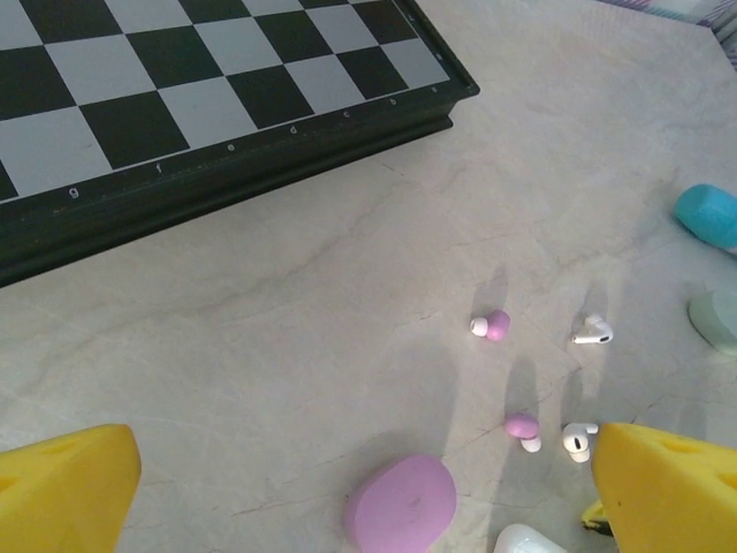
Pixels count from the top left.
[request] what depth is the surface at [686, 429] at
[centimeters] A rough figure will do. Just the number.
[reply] 34
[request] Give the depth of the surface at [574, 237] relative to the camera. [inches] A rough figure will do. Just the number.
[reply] 15
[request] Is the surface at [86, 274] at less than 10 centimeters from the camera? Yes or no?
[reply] no
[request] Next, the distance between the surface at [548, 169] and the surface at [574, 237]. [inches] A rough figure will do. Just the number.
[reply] 3
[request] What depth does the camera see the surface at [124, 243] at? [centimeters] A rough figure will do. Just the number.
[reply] 24
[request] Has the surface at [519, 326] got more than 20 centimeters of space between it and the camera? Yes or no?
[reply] yes
